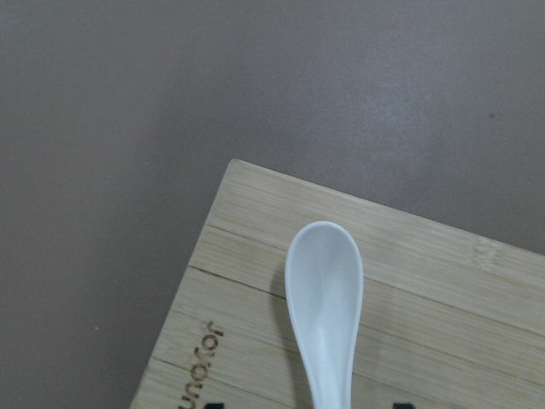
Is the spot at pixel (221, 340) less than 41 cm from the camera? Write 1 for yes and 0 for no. 1
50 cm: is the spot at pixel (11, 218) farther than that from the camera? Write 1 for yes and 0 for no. 0
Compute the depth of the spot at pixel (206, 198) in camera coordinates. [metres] 0.224 m.
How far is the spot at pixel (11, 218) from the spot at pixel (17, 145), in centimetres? 4.5 cm.
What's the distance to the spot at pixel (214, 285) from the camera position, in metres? 0.192 m.
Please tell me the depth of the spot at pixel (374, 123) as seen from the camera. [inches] 9.6 in.
